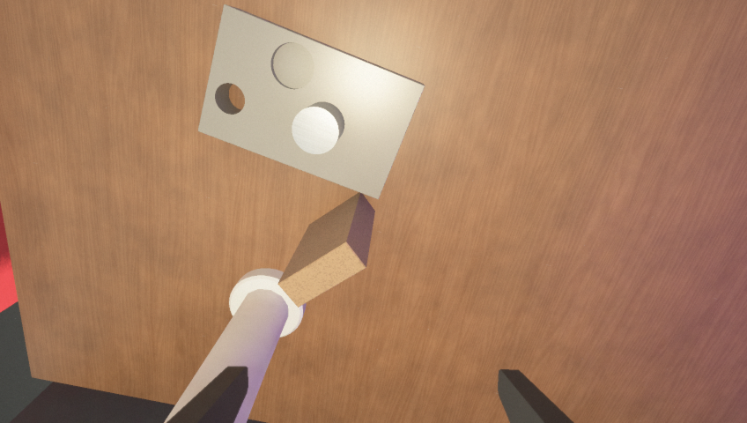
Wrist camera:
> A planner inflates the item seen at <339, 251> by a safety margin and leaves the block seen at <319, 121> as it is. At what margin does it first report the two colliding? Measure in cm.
0.9
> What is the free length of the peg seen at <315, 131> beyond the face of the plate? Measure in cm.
4.0
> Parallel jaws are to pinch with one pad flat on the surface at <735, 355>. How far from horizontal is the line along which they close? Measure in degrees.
90
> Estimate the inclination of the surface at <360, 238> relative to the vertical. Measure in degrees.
0
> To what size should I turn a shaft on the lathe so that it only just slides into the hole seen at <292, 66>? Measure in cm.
4.0
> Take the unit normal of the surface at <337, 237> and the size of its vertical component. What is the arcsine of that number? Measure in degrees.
0
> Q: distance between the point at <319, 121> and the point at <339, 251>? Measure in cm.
11.2
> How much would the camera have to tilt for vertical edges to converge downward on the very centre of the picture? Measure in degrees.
22
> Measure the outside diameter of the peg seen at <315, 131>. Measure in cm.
4.0
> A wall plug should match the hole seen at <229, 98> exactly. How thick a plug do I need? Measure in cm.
2.9
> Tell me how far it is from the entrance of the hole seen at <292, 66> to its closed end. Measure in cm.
0.7
